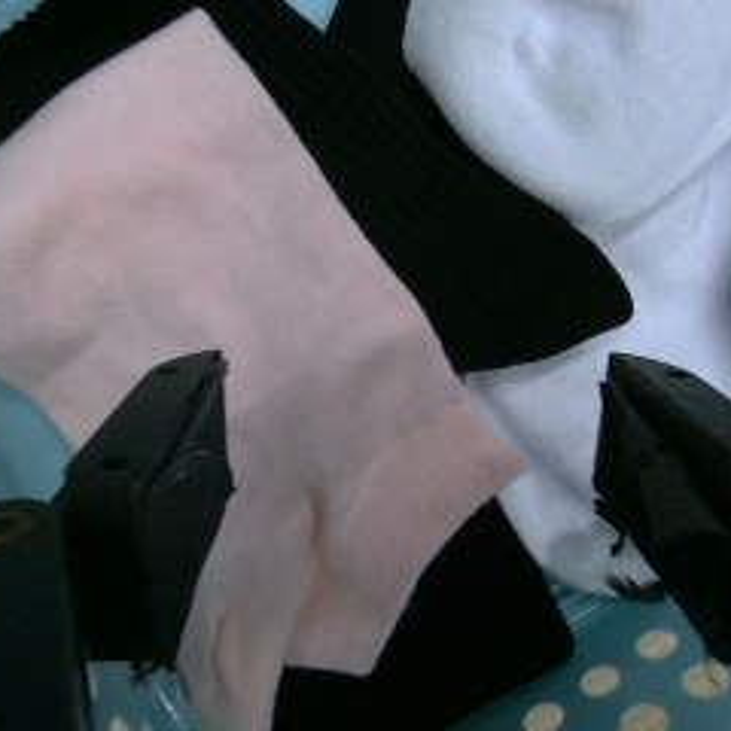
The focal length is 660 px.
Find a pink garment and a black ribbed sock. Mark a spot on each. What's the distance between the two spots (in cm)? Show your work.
Pink garment: pixel (147, 236), depth: about 12.9 cm
Black ribbed sock: pixel (513, 284), depth: about 13.7 cm
Offset in the image plane: about 7.4 cm
Depth offset = 13.7 - 12.9 = 0.8 cm
Distance = sqrt(offset in the image plane^2 + depth offset^2) = sqrt(7.4^2 + 0.8^2) = 7.4 cm
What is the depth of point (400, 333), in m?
0.13
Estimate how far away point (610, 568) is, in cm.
15.6
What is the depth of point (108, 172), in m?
0.13
